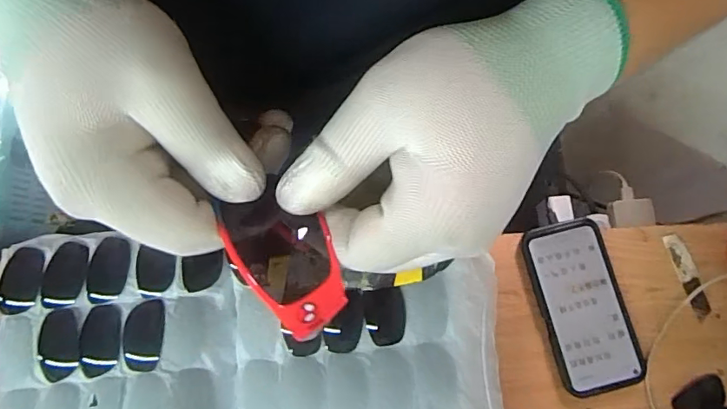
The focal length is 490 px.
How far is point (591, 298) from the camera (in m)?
0.481
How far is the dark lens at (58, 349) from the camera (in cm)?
39.6
